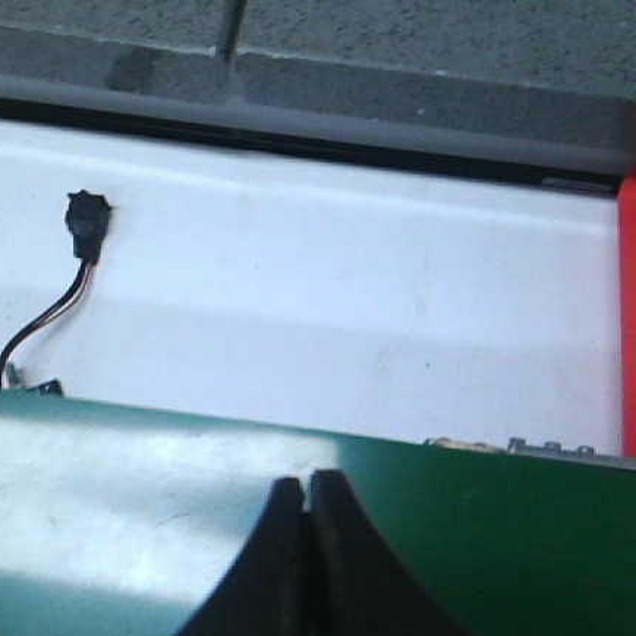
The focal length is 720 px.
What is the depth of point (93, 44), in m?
0.344
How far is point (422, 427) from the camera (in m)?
0.368
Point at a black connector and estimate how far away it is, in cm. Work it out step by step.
Pixel: (88, 213)
Opposite edges: (79, 256), (92, 195)
Size in pixels = sqrt((92 - 79)**2 + (256 - 195)**2) = 62 px
True size ~ 3.5 cm
Depth = focal length * true size / size in pixels = 720 * 3.5 / 62 = 40.6 cm
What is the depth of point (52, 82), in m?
0.398
